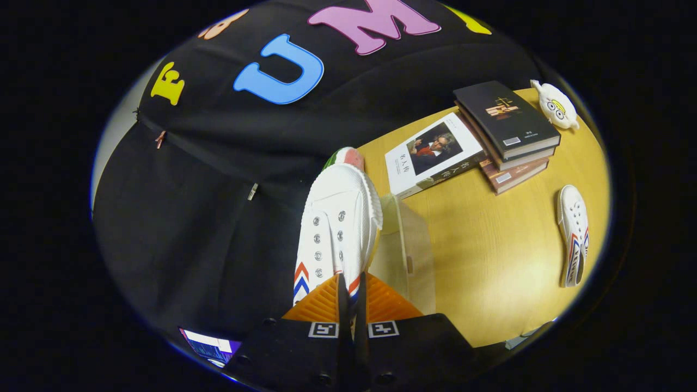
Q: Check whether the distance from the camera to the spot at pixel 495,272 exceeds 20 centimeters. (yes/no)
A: yes
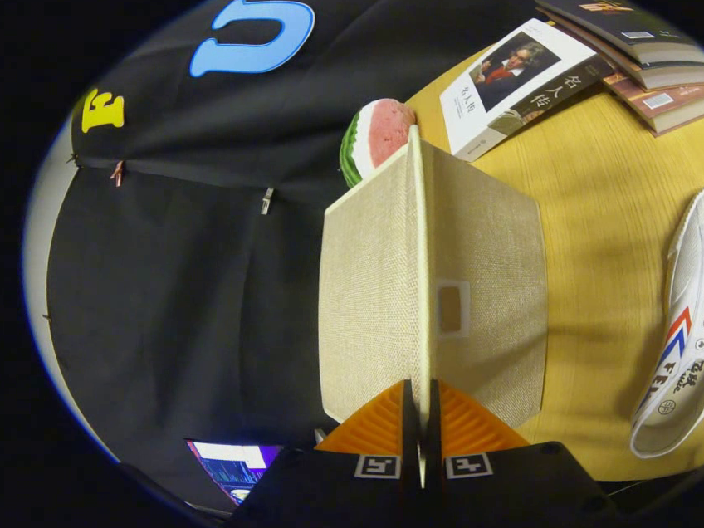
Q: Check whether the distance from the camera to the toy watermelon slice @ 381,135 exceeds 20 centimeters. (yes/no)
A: yes
